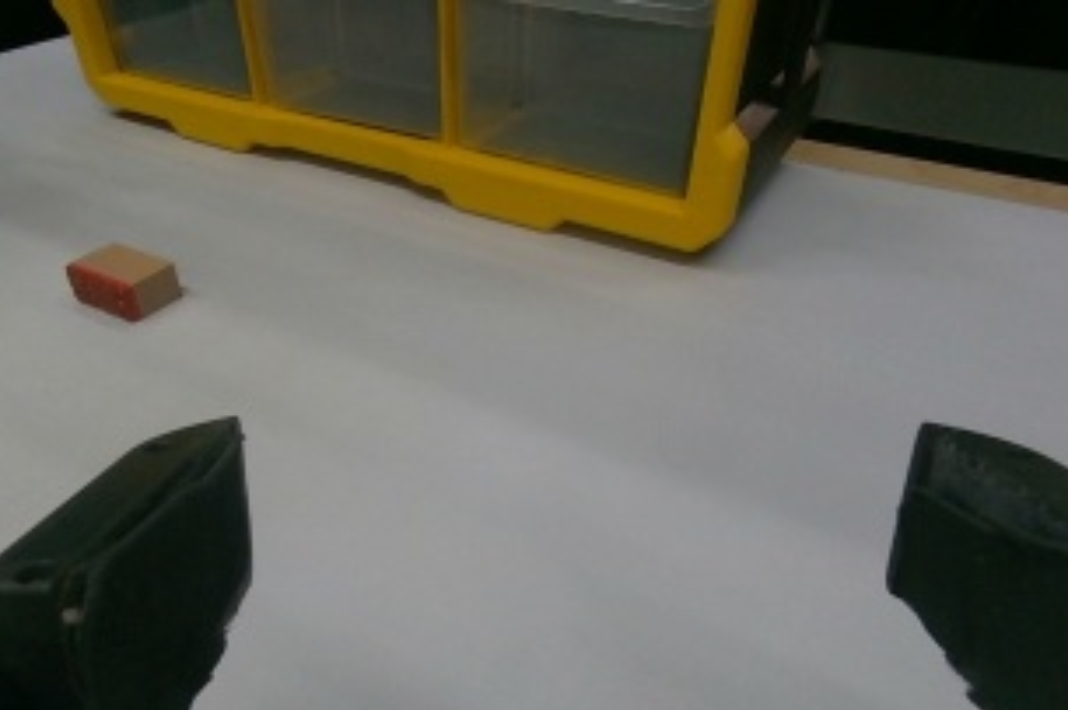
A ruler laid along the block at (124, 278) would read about 4 centimeters.
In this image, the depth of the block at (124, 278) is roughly 29 centimeters.
